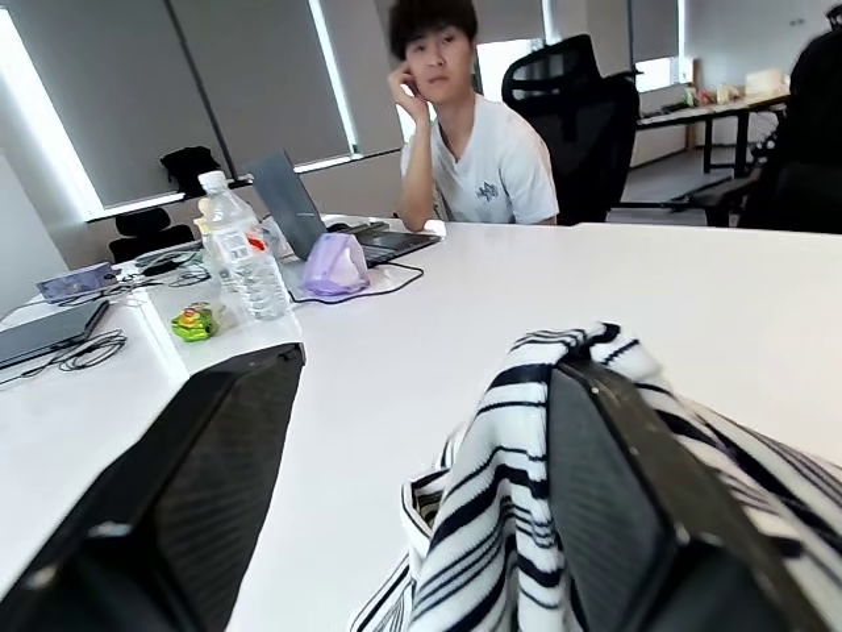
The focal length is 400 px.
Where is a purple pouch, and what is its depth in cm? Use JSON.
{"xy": [334, 270], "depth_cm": 63.8}
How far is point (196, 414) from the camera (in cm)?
6.3
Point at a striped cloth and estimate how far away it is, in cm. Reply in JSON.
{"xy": [492, 487], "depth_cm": 9.4}
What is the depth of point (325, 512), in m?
0.266
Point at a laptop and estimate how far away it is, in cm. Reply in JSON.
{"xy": [279, 184], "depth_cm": 81.2}
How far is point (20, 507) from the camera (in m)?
0.327
